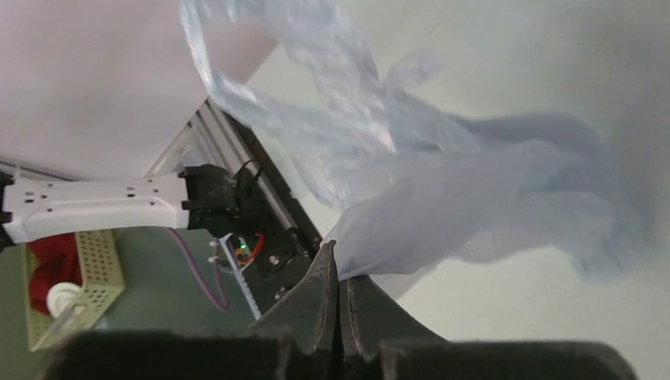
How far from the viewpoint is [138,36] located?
0.693 meters

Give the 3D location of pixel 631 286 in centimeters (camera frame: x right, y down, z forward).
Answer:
(28.7, 9.3, 38.4)

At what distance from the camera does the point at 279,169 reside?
0.680 metres

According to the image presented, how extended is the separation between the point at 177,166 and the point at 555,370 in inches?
34.31

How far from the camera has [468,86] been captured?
536 mm

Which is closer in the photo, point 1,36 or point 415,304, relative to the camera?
point 415,304

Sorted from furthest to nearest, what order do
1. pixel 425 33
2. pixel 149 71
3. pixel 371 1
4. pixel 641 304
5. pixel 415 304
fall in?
1. pixel 149 71
2. pixel 371 1
3. pixel 425 33
4. pixel 415 304
5. pixel 641 304

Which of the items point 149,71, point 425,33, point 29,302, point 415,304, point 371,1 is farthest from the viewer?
point 29,302

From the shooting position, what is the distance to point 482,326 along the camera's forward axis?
0.447 m

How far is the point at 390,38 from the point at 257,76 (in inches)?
10.74

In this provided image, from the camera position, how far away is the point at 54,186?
1.596ft

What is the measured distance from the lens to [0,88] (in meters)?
0.644

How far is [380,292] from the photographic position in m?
0.096

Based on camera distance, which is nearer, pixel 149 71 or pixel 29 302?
pixel 149 71

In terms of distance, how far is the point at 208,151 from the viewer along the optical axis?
0.791m

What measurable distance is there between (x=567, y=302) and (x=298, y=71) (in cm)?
53.8

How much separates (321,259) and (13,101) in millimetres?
762

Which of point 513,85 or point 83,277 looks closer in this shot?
point 513,85

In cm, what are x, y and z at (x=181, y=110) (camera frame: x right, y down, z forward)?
(-30.8, -15.9, 83.2)

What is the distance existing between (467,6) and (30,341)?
3.230 feet

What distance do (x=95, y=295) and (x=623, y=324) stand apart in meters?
0.846

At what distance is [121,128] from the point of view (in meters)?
0.794

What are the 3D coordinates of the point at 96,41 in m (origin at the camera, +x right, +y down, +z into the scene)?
(-0.382, -0.237, 0.665)
